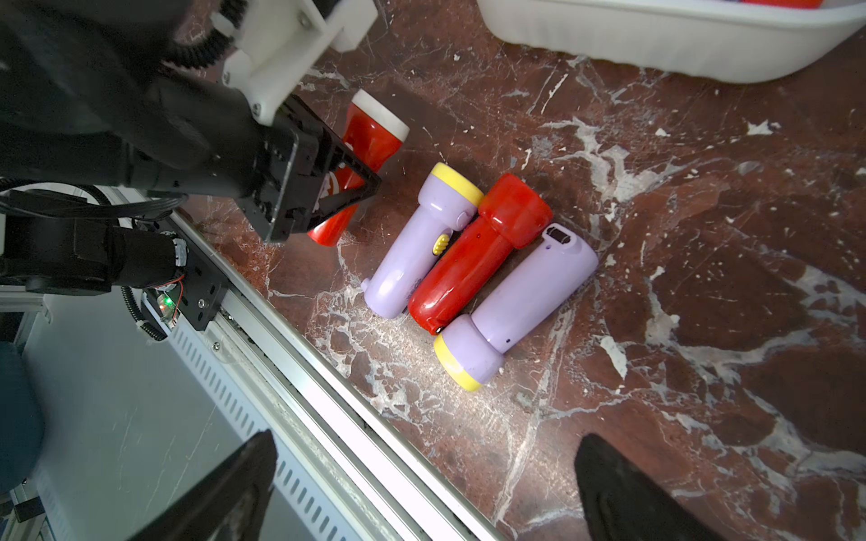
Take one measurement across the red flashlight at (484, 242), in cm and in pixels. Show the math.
True size ≈ 11.8 cm
Edge pixels: (414, 318), (533, 191)
Size in the image = √((533 − 414)² + (318 − 191)²) = 174 px
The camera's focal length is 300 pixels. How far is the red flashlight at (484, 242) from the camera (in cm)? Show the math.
Distance from the camera = focal length × true size ÷ size in the image = 300 × 11.8 ÷ 174 = 20.3 cm
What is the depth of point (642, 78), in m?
0.216
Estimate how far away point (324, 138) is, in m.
0.182
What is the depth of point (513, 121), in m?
0.248
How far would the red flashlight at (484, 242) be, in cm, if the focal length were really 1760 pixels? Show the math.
Distance from the camera = focal length × true size ÷ size in the image = 1760 × 11.8 ÷ 174 = 119.4 cm
